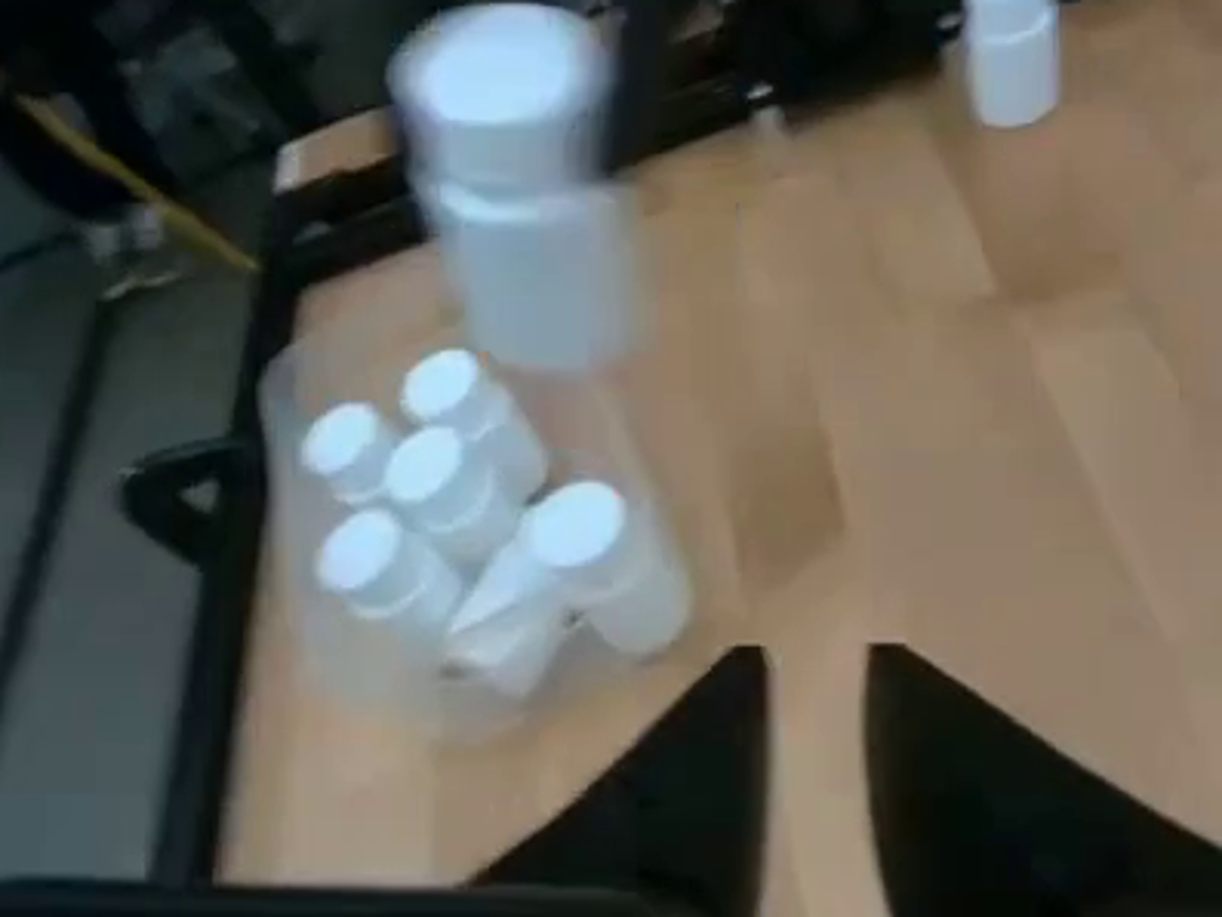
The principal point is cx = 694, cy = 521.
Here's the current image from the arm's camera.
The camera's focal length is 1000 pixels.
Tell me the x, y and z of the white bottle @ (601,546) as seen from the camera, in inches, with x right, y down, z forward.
(-1.3, 0.3, 13.6)

